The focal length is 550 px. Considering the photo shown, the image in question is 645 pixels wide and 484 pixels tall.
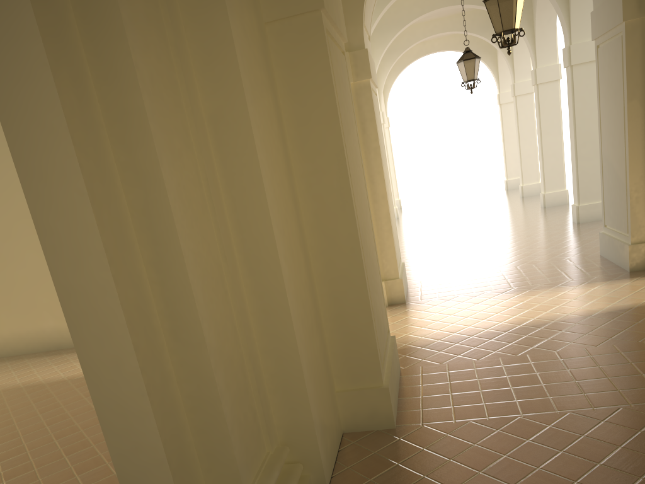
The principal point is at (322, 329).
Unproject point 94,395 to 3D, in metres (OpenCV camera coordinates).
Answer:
(-1.29, 0.37, 3.13)

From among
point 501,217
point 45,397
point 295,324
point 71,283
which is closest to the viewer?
point 71,283

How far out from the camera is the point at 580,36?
12.2m

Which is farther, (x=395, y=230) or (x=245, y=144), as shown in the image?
(x=395, y=230)

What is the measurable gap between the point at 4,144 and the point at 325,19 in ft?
25.6

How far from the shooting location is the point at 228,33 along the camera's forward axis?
3462mm

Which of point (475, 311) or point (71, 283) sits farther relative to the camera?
point (475, 311)

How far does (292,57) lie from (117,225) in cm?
227

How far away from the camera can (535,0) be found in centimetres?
1513

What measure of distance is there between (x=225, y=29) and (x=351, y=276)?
7.08 ft

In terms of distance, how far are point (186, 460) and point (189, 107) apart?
220 centimetres

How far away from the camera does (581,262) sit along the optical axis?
9.78 meters

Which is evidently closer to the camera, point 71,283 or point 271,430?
point 71,283

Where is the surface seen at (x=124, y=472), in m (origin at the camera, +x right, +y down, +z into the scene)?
(-1.17, 0.85, 3.27)

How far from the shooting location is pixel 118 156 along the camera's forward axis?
120 inches

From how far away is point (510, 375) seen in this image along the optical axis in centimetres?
581

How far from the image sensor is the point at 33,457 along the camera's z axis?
6087mm

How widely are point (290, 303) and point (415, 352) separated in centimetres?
334

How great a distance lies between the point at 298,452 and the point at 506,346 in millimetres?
3407

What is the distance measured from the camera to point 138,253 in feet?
10.4

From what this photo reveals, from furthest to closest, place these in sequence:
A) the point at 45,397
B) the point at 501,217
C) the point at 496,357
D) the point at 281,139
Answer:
the point at 501,217
the point at 45,397
the point at 496,357
the point at 281,139

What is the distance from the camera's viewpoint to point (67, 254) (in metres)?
2.89

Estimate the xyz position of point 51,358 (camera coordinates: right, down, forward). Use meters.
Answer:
(-5.04, 0.53, 10.29)
